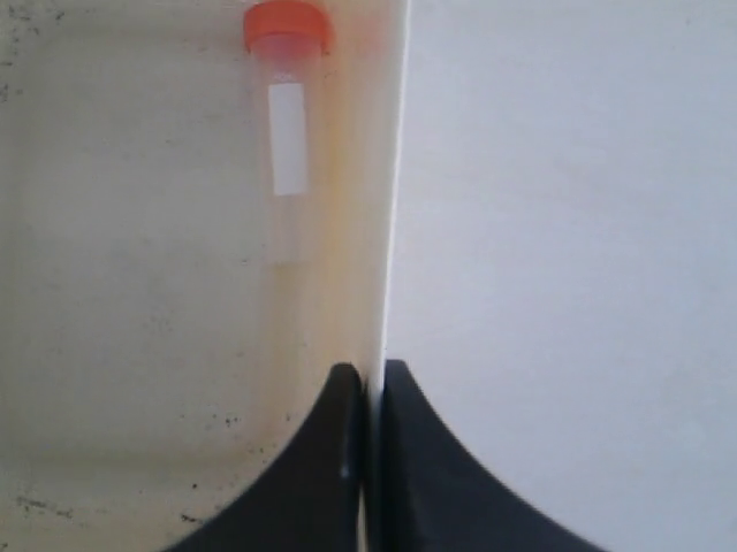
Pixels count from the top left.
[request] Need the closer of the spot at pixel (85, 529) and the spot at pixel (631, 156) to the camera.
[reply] spot at pixel (85, 529)
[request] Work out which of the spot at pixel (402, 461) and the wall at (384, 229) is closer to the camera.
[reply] spot at pixel (402, 461)
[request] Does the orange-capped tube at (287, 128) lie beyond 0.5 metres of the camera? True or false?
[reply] False
